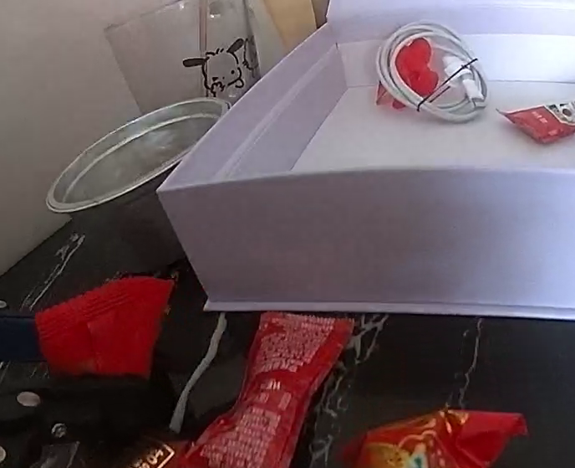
the surface at column 124, row 455-to-surface at column 509, row 43 depth gap: 15.3 cm
camera-nearest of the surface at column 13, row 280 and the surface at column 326, row 432: The surface at column 326, row 432
which nearer the surface at column 94, row 321 vs the surface at column 35, row 87: The surface at column 94, row 321
the surface at column 176, row 112 depth (from camera): 27.6 cm
Euclidean distance the surface at column 94, row 321 to the surface at column 13, row 280: 20.7 cm
distance between the surface at column 124, row 455 and the surface at column 176, row 112: 18.3 cm
the surface at column 35, row 87 to the surface at column 509, row 43 straight line: 30.8 cm
